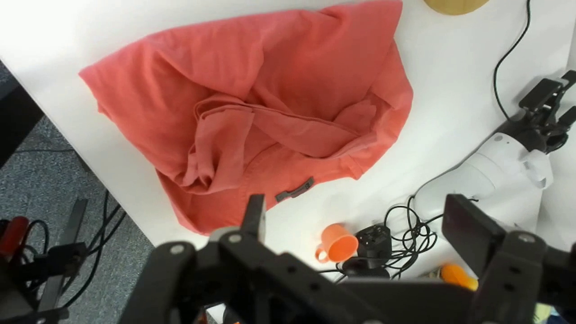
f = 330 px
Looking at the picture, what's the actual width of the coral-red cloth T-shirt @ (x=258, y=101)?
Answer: 13.2 in
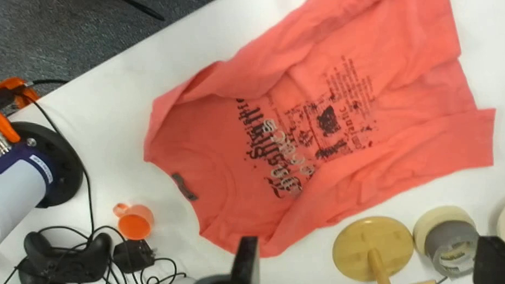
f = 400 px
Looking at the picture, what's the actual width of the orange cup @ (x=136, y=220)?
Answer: 2.4 in
